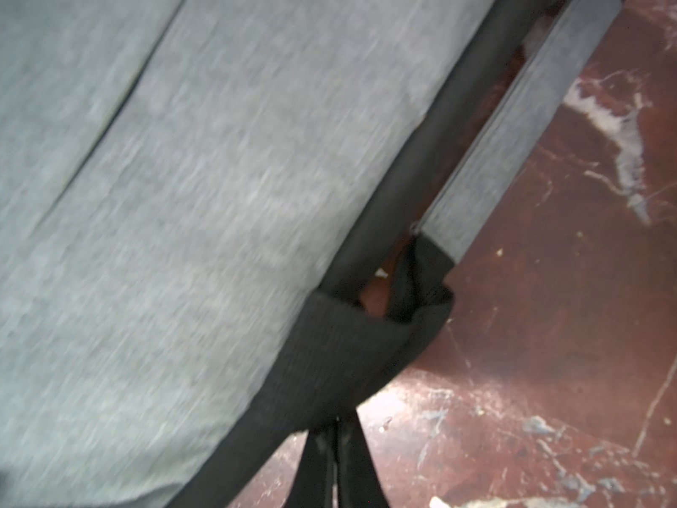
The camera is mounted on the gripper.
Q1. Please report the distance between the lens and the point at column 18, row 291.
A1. The point at column 18, row 291 sits about 2.7 in away.

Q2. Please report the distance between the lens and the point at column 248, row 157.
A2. The point at column 248, row 157 sits about 2.6 in away.

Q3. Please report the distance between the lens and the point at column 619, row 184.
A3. The point at column 619, row 184 sits about 4.3 in away.

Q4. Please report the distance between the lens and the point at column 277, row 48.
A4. The point at column 277, row 48 sits about 2.6 in away.

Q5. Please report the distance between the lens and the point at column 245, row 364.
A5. The point at column 245, row 364 sits about 2.9 in away.

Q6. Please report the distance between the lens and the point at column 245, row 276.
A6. The point at column 245, row 276 sits about 2.8 in away.

